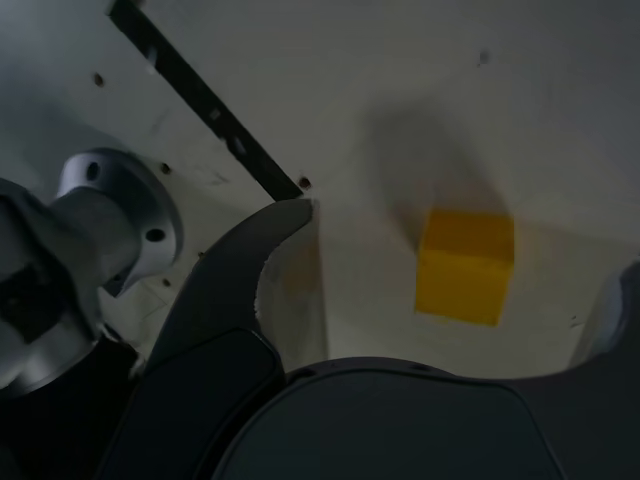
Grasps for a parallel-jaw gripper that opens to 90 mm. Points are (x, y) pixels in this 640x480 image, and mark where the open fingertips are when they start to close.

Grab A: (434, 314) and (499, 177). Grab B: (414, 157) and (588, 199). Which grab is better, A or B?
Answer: A

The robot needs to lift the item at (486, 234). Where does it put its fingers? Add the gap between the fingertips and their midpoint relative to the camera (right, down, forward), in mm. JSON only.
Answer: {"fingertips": [[403, 244], [527, 267]], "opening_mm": 61, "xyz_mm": [75, 8, 200]}

